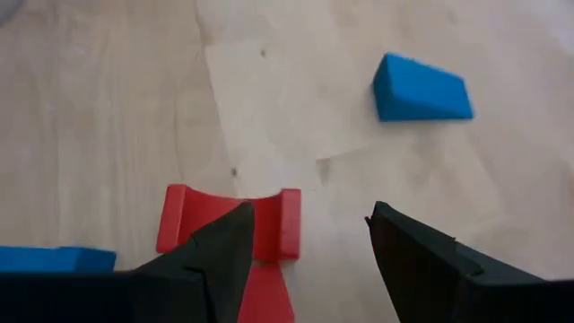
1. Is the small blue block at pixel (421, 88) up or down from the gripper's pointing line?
up
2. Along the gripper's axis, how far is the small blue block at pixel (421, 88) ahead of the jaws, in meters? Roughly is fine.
around 0.07 meters
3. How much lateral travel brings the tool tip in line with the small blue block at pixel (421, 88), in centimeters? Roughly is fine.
right by 6 centimeters
